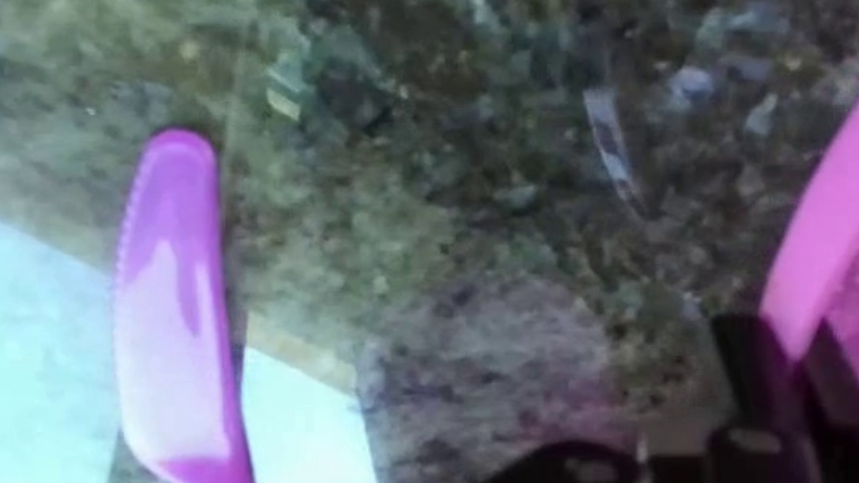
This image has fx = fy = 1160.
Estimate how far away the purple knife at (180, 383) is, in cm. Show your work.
Real size ≈ 2.3 cm
Edges: (120, 393), (238, 375)
Apparent size = √((238 − 120)² + (393 − 375)²) = 119 px
Distance from the camera = focal length × real size ÷ apparent size = 1160 × 2.3 ÷ 119 = 22.4 cm
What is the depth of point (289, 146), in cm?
20.3
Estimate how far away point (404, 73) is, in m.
0.20
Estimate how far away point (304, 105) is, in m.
0.20
